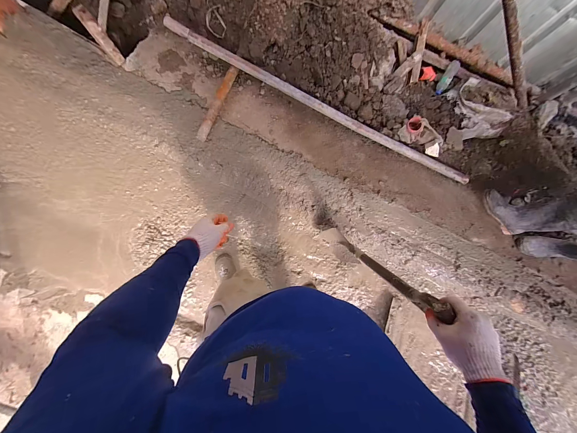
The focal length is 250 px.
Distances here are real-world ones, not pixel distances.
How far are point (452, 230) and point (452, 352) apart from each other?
1.090 metres

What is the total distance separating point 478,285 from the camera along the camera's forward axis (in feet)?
4.354

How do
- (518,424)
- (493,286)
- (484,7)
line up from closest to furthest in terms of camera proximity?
(518,424), (484,7), (493,286)

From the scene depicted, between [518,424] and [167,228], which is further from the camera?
[167,228]

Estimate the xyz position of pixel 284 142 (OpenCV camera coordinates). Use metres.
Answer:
(-0.023, -0.403, 1.337)

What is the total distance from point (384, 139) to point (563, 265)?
3.873 feet

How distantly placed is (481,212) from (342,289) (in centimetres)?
86.0

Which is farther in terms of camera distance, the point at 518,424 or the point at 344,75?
the point at 344,75

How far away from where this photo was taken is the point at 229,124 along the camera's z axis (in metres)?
1.321

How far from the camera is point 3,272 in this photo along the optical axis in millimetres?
1144

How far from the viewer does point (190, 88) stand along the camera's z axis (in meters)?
1.335

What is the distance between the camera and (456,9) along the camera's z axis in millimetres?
1178

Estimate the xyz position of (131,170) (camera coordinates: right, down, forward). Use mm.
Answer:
(-818, -238, 1280)

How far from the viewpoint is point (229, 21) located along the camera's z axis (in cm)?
128.8

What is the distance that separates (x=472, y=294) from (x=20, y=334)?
2243 millimetres

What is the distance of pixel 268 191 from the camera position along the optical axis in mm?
1330

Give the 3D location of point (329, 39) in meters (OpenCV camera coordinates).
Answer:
(0.206, -0.894, 1.240)

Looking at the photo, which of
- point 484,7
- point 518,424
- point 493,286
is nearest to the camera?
point 518,424

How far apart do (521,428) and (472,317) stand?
0.153 meters

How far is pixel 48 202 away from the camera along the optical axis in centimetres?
120.0

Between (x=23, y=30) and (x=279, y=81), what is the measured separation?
1366 millimetres

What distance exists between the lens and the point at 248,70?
129.1 centimetres
